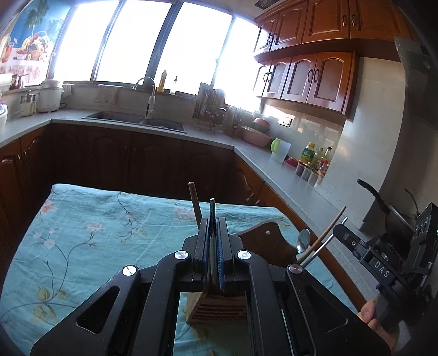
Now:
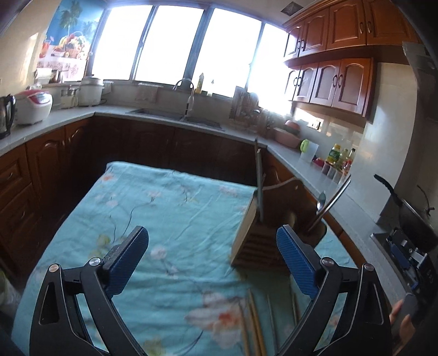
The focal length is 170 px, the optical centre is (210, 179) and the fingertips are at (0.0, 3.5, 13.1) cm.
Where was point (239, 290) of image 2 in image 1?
[198, 351]
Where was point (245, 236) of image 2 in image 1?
[195, 305]
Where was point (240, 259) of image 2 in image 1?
[196, 319]
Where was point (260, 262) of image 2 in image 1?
[222, 320]
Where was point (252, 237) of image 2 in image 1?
[205, 306]
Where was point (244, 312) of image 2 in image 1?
out of view
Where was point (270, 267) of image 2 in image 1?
[238, 321]
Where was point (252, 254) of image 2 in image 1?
[209, 316]
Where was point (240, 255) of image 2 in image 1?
[194, 316]
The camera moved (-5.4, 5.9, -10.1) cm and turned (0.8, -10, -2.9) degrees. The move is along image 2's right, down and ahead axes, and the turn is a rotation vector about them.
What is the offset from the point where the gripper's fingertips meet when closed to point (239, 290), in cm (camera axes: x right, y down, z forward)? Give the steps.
Same point in image 1: (198, 351)
Lens distortion: too large to triangulate
Estimated depth ≈ 24.7 cm
Right of the camera ≈ 4.9 cm
Down from the camera ≈ 19.2 cm
Offset = (right, down, depth) - fingertips = (4.9, 19.2, 24.7) - (0.0, 3.5, 13.1) = (4.9, 15.7, 11.6) cm
Would the fingertips close on that exact spot? no
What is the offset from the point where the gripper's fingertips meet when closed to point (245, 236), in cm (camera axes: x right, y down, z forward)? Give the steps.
Same point in image 1: (195, 305)
Lens distortion: too large to triangulate
Estimated depth ≈ 26.0 cm
Right of the camera ≈ 5.6 cm
Down from the camera ≈ 9.2 cm
Offset = (right, down, depth) - fingertips = (5.6, 9.2, 26.0) - (0.0, 3.5, 13.1) = (5.6, 5.7, 12.9) cm
Would the fingertips close on that exact spot? no
